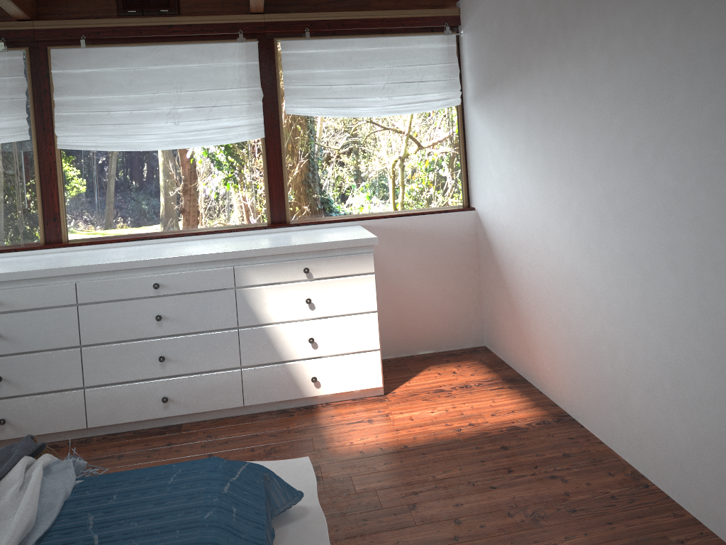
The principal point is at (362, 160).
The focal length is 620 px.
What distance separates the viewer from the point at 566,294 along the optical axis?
9.76ft

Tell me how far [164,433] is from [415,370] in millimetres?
1477

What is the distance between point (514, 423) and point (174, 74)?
272 centimetres

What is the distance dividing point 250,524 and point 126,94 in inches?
102

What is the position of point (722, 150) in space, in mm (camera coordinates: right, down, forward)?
(1118, -29, 1926)

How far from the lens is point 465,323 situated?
4.09 meters

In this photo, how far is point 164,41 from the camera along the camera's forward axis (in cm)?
385

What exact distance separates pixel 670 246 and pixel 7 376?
3.06 meters

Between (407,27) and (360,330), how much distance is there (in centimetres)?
196

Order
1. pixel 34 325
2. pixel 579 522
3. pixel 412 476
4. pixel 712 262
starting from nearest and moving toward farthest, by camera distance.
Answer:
1. pixel 712 262
2. pixel 579 522
3. pixel 412 476
4. pixel 34 325

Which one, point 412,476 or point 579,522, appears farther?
point 412,476

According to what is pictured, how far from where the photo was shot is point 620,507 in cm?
226

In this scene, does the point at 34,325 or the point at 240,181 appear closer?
the point at 34,325

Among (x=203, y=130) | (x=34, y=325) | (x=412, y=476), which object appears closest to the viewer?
(x=412, y=476)

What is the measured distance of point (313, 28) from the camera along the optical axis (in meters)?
3.96

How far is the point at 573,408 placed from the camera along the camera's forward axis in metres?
2.99

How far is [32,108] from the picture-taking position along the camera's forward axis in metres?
3.71

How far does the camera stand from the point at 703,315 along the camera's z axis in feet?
6.75

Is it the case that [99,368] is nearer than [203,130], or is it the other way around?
[99,368]

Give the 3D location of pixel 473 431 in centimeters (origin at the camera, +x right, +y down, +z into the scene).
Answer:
(52, 128, 292)

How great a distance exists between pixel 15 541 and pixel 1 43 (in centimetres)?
284

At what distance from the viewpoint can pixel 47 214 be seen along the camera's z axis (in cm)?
374

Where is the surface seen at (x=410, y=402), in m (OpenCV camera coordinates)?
(0.26, 1.29, 3.31)
